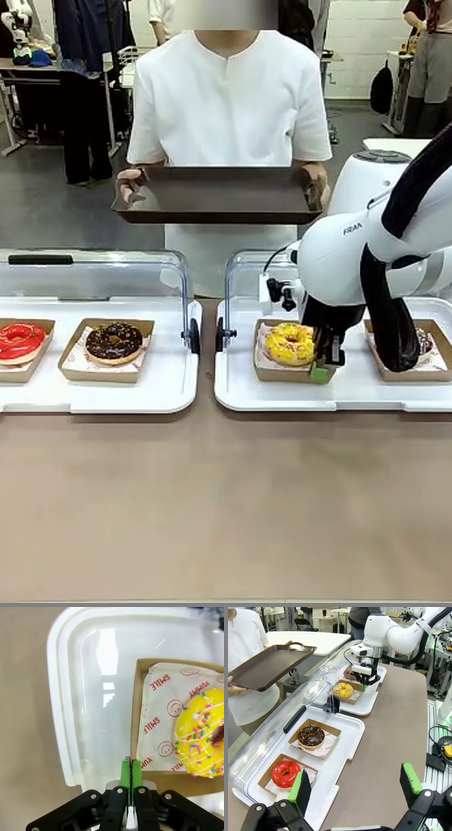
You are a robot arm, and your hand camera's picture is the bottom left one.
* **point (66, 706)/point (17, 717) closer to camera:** point (66, 706)
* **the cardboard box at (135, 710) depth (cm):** 15.5
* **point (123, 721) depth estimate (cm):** 16.9
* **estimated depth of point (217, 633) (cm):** 13.9
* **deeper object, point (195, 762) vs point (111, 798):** point (195, 762)
